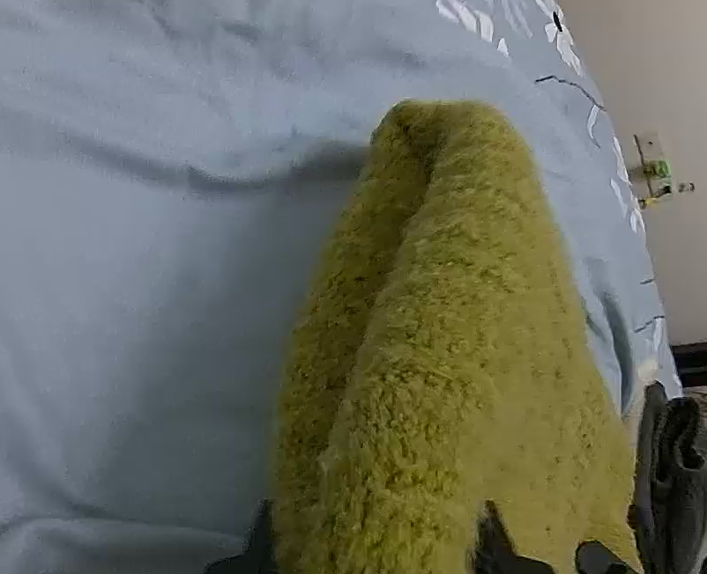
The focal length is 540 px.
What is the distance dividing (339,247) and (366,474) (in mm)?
76

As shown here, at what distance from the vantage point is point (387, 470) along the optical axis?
0.088 m

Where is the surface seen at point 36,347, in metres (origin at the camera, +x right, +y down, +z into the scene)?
(-0.086, 0.013, 0.130)

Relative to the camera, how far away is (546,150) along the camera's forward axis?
0.991ft

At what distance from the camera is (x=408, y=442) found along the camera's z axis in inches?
3.61

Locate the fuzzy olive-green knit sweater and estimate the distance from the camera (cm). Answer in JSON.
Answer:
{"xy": [435, 406], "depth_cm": 9.7}

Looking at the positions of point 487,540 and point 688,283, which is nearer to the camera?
point 487,540

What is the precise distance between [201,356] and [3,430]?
0.066 metres

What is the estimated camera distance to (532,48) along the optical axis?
1.888ft

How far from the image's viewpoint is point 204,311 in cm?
17.1

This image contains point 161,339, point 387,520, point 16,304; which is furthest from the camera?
point 161,339

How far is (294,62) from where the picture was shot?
22.1 cm

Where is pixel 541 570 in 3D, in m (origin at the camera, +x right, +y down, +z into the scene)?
(0.033, 0.049, 0.082)

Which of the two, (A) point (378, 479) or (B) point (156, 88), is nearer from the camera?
(A) point (378, 479)

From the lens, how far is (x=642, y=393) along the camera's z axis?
485 millimetres

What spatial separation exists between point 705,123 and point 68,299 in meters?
1.884

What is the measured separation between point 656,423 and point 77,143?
0.531 meters

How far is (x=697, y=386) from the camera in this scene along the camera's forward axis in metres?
1.640
